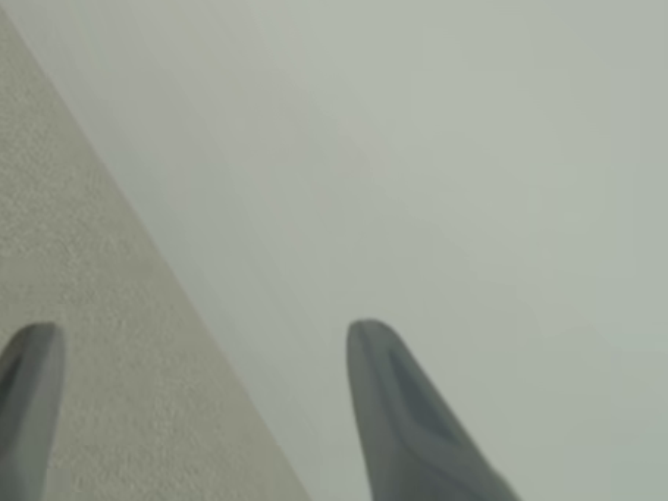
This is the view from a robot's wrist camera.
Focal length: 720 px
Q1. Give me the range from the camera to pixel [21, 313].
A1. ~10.9 in

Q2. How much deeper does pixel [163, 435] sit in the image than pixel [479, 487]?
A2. ~10.9 in

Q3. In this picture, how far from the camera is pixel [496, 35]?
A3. ~23.5 in

